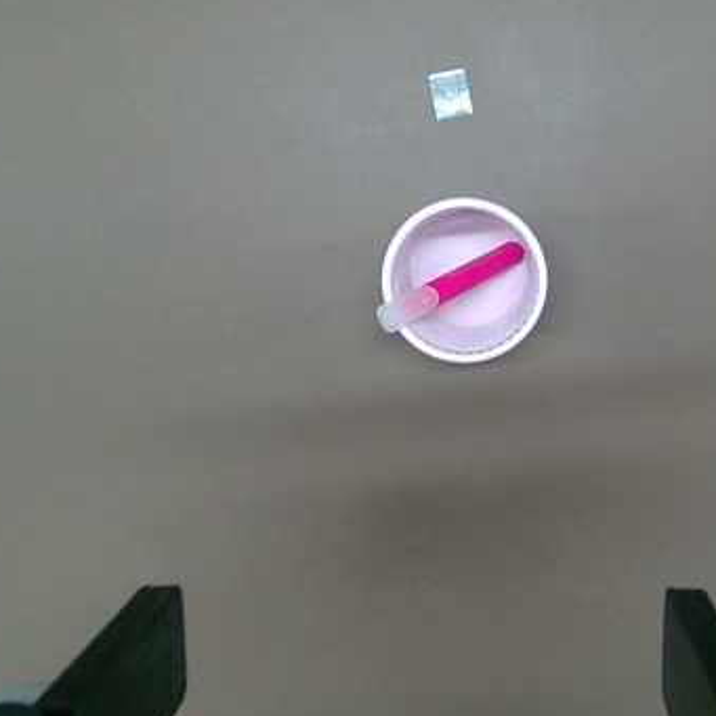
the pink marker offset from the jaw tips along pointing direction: 29.5 centimetres
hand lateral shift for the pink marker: left 2.6 centimetres
